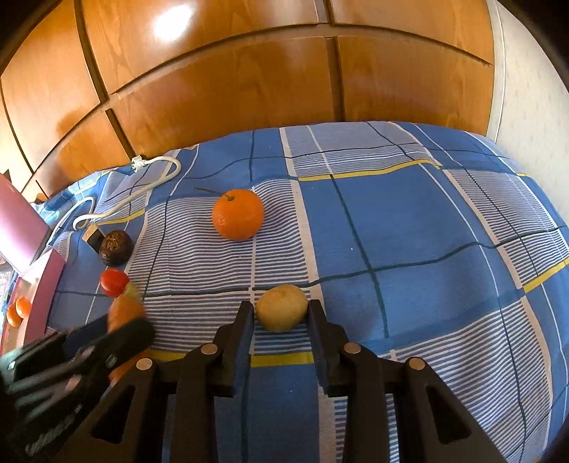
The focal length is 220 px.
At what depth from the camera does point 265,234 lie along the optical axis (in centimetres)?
16.4

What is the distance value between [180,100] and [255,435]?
1.339 feet

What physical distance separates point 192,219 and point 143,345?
4.92 inches

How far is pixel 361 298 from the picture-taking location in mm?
118

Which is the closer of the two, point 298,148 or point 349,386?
point 349,386

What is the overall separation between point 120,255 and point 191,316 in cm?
11.1

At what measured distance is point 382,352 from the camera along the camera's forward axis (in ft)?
0.32

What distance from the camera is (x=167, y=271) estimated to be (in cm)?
16.1

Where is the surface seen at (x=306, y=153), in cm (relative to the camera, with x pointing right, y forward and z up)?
(3.1, 23.0, 10.8)

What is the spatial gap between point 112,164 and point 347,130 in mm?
444

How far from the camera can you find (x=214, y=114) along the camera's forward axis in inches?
11.60

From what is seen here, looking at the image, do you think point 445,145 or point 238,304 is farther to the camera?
point 445,145

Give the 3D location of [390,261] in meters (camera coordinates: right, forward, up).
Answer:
(0.072, 0.129, -0.008)

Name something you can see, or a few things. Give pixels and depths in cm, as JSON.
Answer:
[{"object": "orange", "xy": [237, 214], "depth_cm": 15.1}, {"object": "pale yellow fruit", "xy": [282, 306], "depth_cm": 10.9}, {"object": "blue checked bedspread", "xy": [409, 221], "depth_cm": 14.4}]

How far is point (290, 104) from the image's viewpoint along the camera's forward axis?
0.29m

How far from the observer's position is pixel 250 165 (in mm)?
226

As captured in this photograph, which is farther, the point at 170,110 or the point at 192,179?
the point at 170,110

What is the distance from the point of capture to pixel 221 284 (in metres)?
0.14
